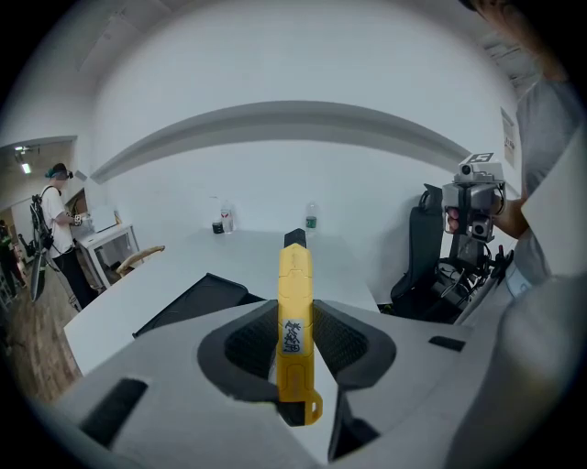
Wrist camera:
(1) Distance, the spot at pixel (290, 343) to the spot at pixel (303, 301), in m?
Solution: My estimate is 0.038 m.
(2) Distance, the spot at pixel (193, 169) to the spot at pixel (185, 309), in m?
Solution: My estimate is 0.935 m.
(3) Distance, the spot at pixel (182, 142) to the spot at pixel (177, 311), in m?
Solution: My estimate is 1.081 m.
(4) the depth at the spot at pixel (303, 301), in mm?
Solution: I'd say 106 mm.
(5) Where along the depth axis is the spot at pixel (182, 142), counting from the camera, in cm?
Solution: It's roughly 70.5 cm from the lens.
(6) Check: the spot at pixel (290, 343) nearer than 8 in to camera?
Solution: Yes
